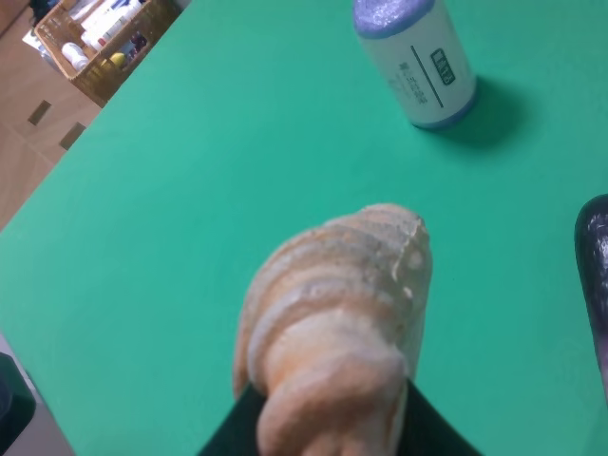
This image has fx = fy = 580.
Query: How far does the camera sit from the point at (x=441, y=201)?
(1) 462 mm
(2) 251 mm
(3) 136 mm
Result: 1
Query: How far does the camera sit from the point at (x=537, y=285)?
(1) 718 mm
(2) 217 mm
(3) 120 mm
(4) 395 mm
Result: 4
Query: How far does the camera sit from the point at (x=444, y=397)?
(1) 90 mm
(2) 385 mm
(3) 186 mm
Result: 2
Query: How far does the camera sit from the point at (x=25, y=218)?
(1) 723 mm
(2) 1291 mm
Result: 1
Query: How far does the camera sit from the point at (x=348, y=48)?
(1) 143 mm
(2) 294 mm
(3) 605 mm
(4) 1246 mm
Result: 3
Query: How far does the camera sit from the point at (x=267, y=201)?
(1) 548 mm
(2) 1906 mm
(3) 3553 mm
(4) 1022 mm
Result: 1
